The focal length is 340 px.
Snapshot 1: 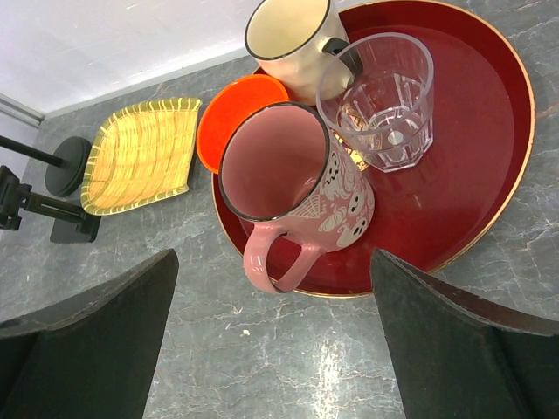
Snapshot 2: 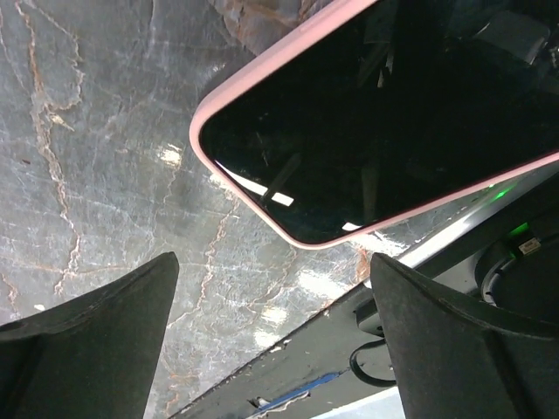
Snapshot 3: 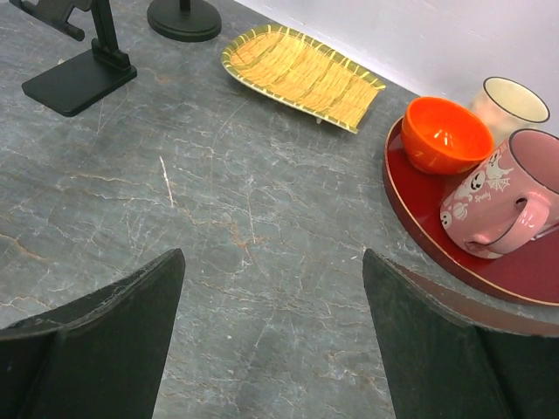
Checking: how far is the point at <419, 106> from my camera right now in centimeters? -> about 43.0 centimetres
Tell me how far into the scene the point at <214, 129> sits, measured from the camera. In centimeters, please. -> about 41.2 centimetres
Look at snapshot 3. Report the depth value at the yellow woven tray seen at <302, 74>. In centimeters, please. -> about 50.1 centimetres
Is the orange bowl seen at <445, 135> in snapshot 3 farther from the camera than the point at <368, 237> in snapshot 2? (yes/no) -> yes
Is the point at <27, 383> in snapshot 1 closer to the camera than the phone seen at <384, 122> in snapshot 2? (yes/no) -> yes
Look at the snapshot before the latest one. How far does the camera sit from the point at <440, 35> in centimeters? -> about 8.4 centimetres
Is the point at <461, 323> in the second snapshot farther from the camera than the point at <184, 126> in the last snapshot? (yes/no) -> no
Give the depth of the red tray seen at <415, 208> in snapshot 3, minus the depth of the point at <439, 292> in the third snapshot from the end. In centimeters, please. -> 30.4 centimetres
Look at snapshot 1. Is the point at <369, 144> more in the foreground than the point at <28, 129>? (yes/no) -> yes
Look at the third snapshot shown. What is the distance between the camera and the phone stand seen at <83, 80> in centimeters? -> about 40.3 centimetres
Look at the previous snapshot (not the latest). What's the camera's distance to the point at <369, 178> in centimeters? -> about 11.6 centimetres
